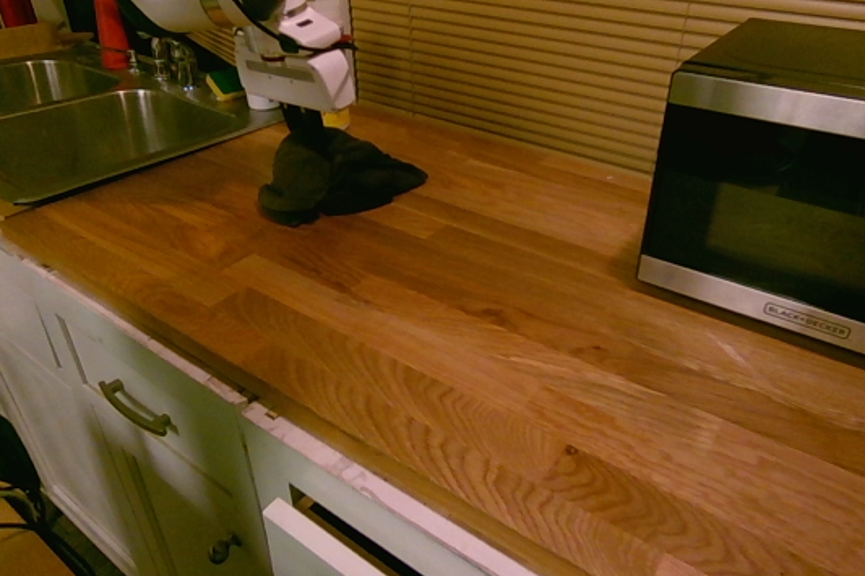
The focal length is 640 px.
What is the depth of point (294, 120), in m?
0.882
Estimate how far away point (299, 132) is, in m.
0.894
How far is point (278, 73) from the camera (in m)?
0.837
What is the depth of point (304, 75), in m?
0.803
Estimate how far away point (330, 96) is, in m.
0.785
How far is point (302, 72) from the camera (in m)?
0.802
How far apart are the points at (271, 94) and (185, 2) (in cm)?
20.9
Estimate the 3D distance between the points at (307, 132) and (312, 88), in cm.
8.7
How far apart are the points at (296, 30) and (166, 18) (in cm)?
14.5
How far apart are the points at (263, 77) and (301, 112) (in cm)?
6.9
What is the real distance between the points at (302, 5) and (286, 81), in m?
0.098
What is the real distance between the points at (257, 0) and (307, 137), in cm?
23.6
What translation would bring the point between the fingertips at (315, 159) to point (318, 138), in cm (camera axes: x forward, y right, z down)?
-3.0, 1.1, -2.5
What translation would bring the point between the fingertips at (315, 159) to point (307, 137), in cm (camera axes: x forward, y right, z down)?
-4.0, -0.3, -2.5
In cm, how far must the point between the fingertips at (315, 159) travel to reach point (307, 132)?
5.6
